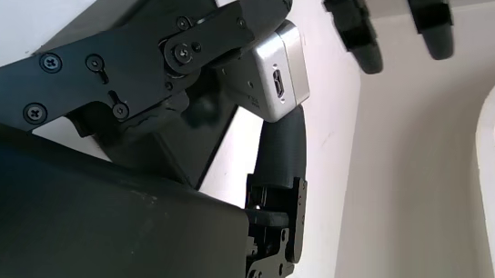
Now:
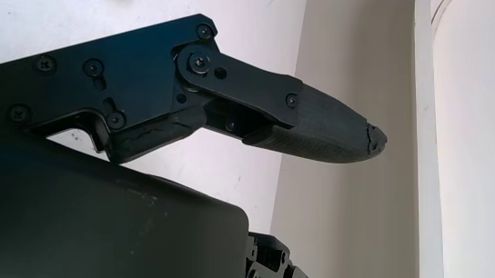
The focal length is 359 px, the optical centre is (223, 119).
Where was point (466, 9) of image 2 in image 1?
out of view
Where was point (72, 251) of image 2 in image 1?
on the gripper
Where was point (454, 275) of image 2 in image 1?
out of view
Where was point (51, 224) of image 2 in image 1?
on the gripper
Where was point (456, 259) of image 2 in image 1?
out of view
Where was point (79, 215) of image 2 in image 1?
on the gripper
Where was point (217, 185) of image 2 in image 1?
out of view
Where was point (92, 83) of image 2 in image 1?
on the gripper
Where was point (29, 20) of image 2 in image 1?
out of view
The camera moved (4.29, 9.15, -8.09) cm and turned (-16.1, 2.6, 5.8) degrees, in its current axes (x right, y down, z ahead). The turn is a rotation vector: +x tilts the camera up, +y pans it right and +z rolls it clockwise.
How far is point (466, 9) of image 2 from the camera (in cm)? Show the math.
In image 1: out of view, so can't triangulate
Estimated depth ≈ 82.1 cm
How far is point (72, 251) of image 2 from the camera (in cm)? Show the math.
In image 1: it moves with the camera, so can't triangulate
Estimated depth ≈ 5.8 cm
